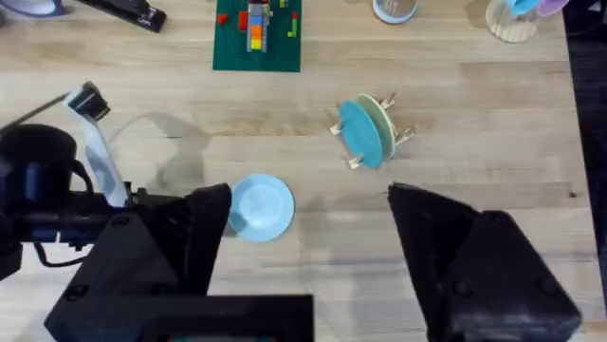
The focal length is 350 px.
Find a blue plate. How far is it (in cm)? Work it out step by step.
Position in the image: (262, 210)
Opposite edges: (257, 241), (267, 175)
Span in the image = √((267 − 257)² + (241 − 175)²) = 67 px
Real span ≈ 11.4 cm
Depth = focal length × real span ÷ span in the image = 350 × 11.4 ÷ 67 = 59.6 cm
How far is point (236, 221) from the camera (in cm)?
58.8
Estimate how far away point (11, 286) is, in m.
0.574
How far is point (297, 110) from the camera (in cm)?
62.5
